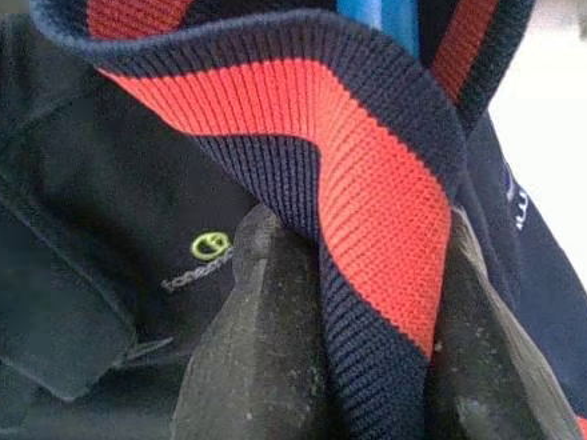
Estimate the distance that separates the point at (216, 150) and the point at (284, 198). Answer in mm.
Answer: 11 mm
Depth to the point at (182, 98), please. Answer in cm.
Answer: 6.3 cm
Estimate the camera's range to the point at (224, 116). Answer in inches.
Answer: 2.5 in
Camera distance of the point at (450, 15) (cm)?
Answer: 7.6 cm
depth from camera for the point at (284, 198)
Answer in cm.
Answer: 7.1 cm
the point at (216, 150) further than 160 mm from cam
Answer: no
